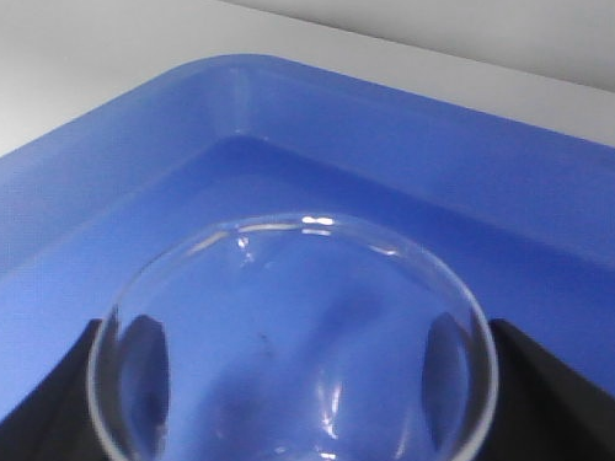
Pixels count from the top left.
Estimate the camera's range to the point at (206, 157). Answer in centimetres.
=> 26.5
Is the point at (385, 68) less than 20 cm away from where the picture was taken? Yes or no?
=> no
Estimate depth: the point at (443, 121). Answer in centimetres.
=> 22.8
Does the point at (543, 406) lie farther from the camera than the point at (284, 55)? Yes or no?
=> no
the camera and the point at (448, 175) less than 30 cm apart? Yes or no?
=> yes
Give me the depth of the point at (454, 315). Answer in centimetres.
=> 10.5
